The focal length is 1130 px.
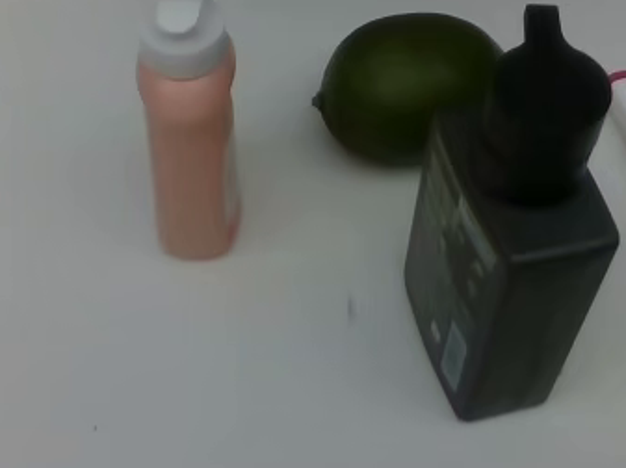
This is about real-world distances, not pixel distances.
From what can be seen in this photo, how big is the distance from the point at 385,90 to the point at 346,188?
0.152ft

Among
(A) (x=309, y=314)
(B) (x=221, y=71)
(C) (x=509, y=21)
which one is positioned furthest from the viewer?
(C) (x=509, y=21)

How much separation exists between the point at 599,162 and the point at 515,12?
9.0cm

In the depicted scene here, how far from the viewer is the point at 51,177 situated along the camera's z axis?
457mm

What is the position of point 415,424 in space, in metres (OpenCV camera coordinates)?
(0.035, 0.066, 0.400)

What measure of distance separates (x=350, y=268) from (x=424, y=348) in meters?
0.043

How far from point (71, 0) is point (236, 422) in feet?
0.748

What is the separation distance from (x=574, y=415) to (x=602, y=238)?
11.1cm

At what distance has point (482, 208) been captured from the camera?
12.83 inches

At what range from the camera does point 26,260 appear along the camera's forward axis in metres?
0.433

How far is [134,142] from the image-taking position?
470mm

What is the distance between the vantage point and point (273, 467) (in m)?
0.389

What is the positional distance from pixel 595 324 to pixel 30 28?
0.275m

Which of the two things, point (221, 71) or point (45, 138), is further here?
point (45, 138)

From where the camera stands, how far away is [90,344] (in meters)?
0.413

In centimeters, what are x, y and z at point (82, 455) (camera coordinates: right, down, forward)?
(-7.9, 7.6, 38.8)

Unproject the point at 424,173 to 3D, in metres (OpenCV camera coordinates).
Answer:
(0.036, -0.020, 0.373)

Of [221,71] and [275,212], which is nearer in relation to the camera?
[221,71]

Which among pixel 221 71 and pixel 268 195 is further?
pixel 268 195

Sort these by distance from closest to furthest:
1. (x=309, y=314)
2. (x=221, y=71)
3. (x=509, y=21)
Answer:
1. (x=221, y=71)
2. (x=309, y=314)
3. (x=509, y=21)

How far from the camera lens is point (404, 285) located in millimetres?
433

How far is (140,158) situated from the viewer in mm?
465

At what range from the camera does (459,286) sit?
1.195ft
